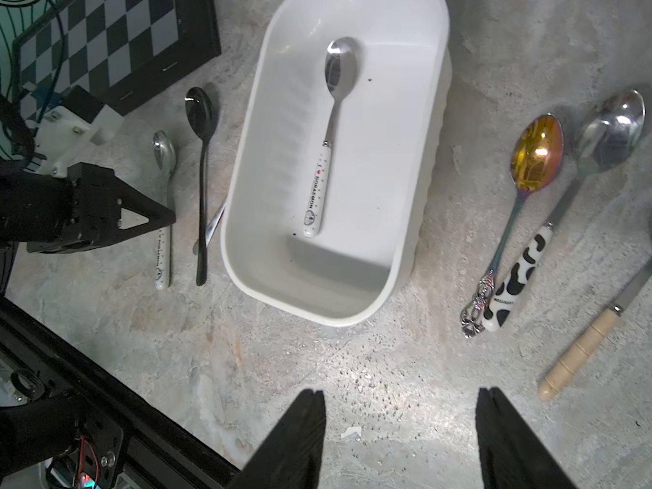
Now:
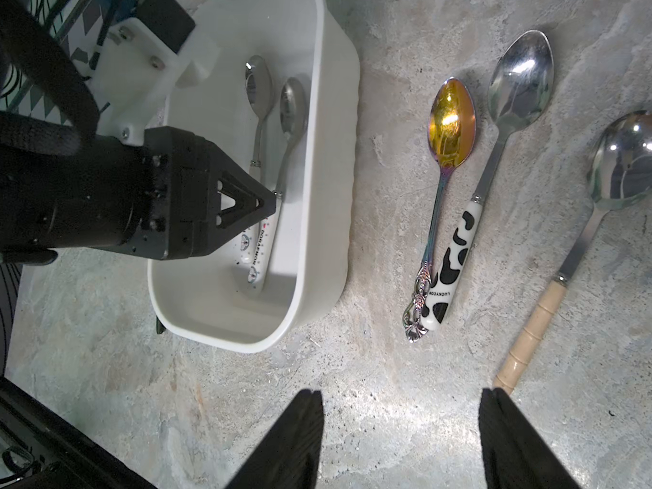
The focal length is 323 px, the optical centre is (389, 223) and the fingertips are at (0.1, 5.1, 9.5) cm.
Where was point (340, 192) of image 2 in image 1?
[421, 193]
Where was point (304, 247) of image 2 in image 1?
[401, 243]
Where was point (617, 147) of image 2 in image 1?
out of view
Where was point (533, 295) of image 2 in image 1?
[586, 317]
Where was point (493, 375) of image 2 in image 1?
[539, 378]
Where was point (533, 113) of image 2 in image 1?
[616, 163]
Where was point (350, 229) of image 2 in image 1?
[420, 227]
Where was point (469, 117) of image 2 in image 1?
[557, 154]
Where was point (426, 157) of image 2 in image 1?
[504, 176]
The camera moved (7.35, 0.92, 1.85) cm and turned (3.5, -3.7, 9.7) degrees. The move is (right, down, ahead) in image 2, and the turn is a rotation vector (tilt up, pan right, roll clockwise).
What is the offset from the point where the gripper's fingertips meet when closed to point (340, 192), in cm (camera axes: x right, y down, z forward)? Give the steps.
In image 1: (421, 193)
Lens distortion: small
With the camera's turn undone = (421, 193) rotated by (-3.5, 3.7, -9.7) degrees = (438, 206)
Disparity in x = 438 - 340 = 98 px
Pixels from centre = 438 - 389 = 49 px
Depth = (focal length * move right - pixels from centre * move ahead) / disparity = (323 * 7.35 - 49 * 1.85) / 98 = (2374.05 - 90.65) / 98 = 2283.4 / 98 = 23.3 cm
Right of the camera: about -3.6 cm
Down from the camera: about -2.1 cm
From the fingertips = (right, down, depth) - fingertips = (-3.6, -2.1, 23.3) - (0.1, 5.1, 9.5) = (-3.7, -7.2, 13.8) cm
Between the fingers? no
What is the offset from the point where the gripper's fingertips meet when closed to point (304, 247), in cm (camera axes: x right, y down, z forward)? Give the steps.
In image 1: (401, 243)
Lens distortion: small
With the camera's turn undone = (401, 243) rotated by (-3.5, 3.7, -9.7) degrees = (427, 259)
Disparity in x = 427 - 304 = 123 px
Pixels from centre = 427 - 389 = 38 px
Depth = (focal length * move right - pixels from centre * move ahead) / disparity = (323 * 7.35 - 38 * 1.85) / 123 = (2374.05 - 70.3) / 123 = 2303.75 / 123 = 18.7 cm
Right of the camera = (x - centre x) * depth / focal length = (304 - 389) * 18.7 / 323 = -4.9 cm
Down from the camera = (y - centre y) * depth / focal length = (247 - 223) * 18.7 / 323 = 1.4 cm
From the fingertips = (right, down, depth) - fingertips = (-4.9, 1.4, 18.7) - (0.1, 5.1, 9.5) = (-5.0, -3.7, 9.2) cm
Between the fingers? no
